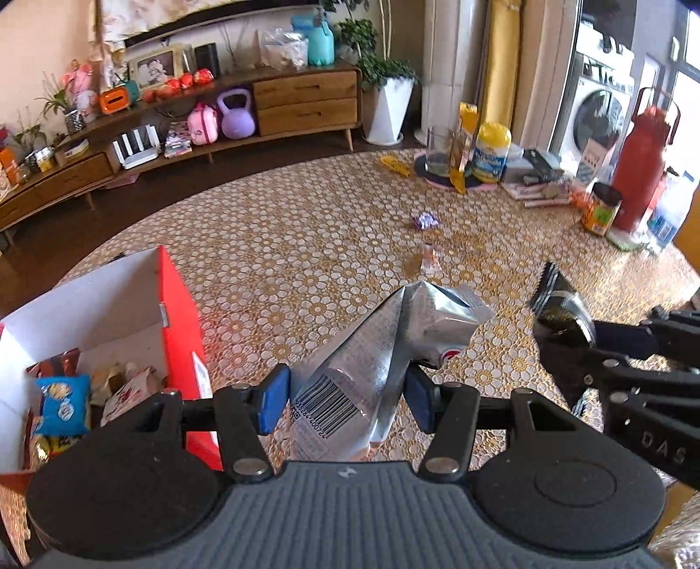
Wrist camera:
Query: the depth at the worktop @ (x=306, y=245)? Use centimetres. Round it. Digits only.
Result: 45
Query: camera to the point at (x=295, y=137) distance pls
Use centimetres. Round it. Digits only.
Result: 176
Query: Based on this photo, what's the distance between the point at (x=295, y=137) and the worktop @ (x=306, y=245)? Use centimetres. Round it. Digits only.
Result: 158
Query: What is the range offset of the point at (x=240, y=157) behind the point at (x=186, y=269)? Use centimetres. Round it. Digits only.
Result: 122
Query: Let me know the depth of the point at (x=478, y=345). Use centimetres. Round it. Digits only.
Result: 34
